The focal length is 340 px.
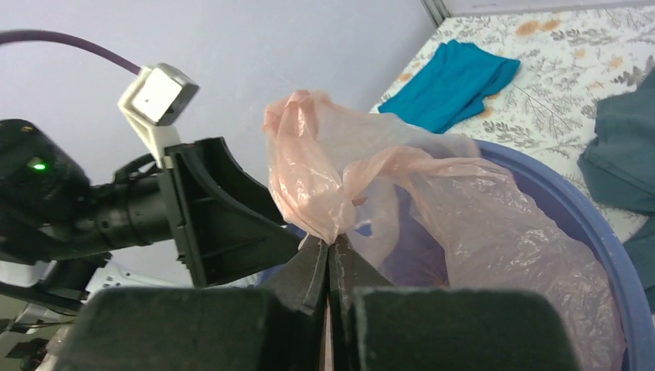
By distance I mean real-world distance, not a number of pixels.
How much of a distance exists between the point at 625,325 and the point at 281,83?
2.272ft

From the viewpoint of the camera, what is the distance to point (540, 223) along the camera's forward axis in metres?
0.17

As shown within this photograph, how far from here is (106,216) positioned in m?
0.25

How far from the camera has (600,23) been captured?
52.5 centimetres

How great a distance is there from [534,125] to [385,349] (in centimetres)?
57.3

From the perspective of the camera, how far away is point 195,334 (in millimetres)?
31

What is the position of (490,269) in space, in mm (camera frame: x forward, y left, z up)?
(171, -82, -41)

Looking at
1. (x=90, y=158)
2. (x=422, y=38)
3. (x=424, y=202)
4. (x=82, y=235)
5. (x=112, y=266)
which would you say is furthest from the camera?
(x=422, y=38)

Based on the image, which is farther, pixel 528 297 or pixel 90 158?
pixel 90 158

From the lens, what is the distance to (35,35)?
516 mm

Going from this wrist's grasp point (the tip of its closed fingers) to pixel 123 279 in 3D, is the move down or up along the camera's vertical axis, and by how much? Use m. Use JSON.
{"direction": "down", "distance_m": 0.113}

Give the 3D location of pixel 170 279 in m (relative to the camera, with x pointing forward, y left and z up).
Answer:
(0.768, 0.371, -0.208)

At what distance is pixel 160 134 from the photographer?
0.762 feet

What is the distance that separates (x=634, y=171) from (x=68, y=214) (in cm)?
51.2

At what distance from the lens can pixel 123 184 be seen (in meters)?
0.26

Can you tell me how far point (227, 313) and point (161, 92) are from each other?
0.24 m

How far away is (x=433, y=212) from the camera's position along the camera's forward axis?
0.571 ft

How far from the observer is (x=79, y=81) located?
564 millimetres

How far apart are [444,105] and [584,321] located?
528 mm

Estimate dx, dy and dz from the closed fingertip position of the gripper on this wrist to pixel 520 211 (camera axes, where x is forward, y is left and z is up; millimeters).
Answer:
(25, -101, 7)

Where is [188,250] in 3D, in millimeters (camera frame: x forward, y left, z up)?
(226, 96, -41)

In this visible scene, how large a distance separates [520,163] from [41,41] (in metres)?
0.70

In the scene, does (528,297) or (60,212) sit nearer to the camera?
(528,297)

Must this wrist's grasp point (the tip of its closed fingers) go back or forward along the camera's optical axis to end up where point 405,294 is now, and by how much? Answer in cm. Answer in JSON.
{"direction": "back", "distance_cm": 11.6}

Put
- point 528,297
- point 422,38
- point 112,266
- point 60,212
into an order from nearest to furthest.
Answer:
point 528,297 < point 60,212 < point 112,266 < point 422,38

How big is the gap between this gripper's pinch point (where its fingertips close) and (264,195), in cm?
20.0

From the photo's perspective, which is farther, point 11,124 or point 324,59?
point 324,59
